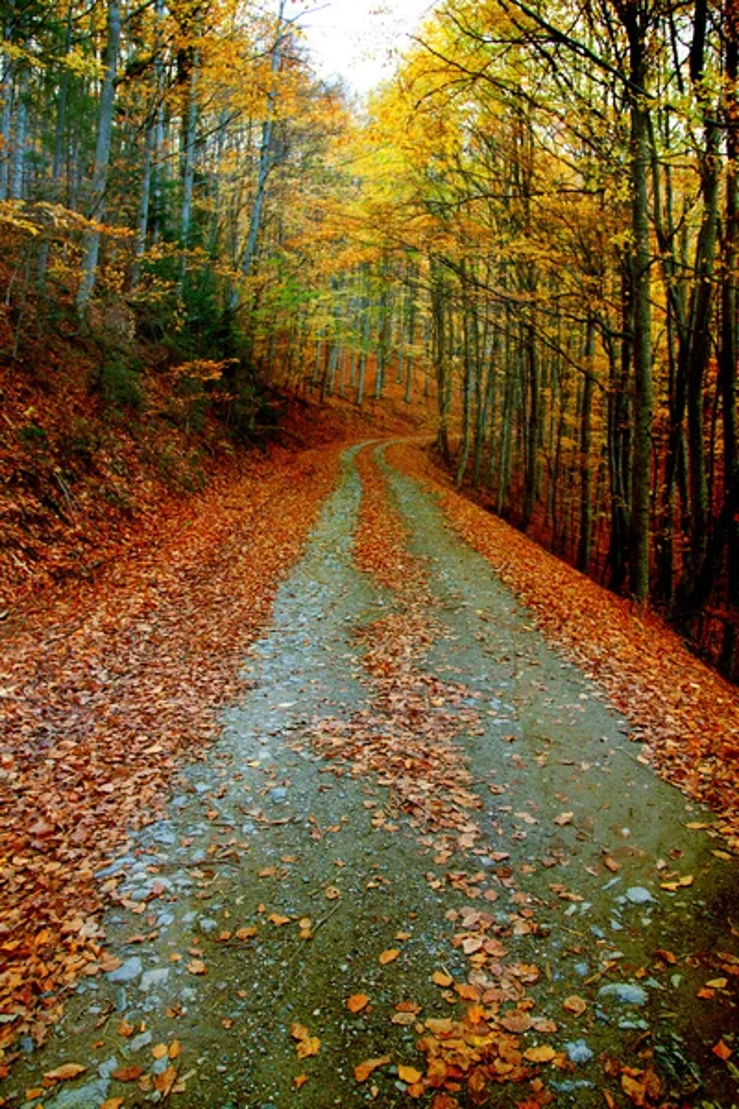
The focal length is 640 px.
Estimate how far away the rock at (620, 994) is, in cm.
320.7
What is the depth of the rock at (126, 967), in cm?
329.5
